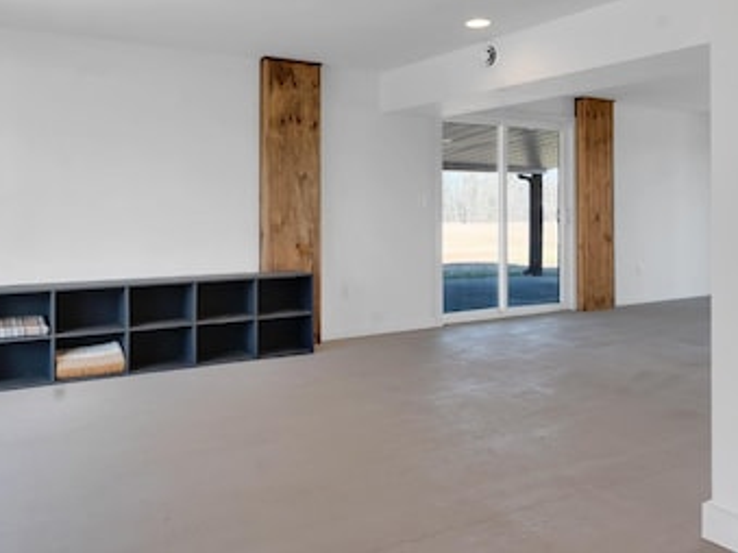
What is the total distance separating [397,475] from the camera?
3030mm

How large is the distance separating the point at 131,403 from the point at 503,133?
5.05 metres

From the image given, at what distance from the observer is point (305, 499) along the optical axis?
2.77 m

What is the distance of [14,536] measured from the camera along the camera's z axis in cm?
239

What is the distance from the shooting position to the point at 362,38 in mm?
4936

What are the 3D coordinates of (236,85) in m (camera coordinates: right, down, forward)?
(-1.13, -1.61, 5.47)

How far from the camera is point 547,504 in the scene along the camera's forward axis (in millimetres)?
2809

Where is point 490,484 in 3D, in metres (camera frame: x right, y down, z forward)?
(0.50, 0.87, 2.97)

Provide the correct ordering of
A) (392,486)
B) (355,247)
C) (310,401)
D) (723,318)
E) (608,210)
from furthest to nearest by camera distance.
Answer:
(608,210), (355,247), (310,401), (392,486), (723,318)

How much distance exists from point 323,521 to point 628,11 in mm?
3368

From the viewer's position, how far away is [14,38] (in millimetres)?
4470

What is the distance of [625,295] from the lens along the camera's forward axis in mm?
8502

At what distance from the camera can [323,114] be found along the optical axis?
5945mm

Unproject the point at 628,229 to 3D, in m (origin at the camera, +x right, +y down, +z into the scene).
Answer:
(3.14, -0.60, 8.49)

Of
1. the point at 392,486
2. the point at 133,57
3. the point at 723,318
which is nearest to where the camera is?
the point at 723,318

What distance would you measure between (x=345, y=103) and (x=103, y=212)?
94.4 inches

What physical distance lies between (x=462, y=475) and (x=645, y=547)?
2.58ft

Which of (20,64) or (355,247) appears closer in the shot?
(20,64)

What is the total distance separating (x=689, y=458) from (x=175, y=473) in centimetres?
236

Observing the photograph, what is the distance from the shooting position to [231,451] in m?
3.28

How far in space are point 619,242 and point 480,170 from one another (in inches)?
88.5

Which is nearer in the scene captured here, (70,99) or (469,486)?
(469,486)

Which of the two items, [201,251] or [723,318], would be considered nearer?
[723,318]
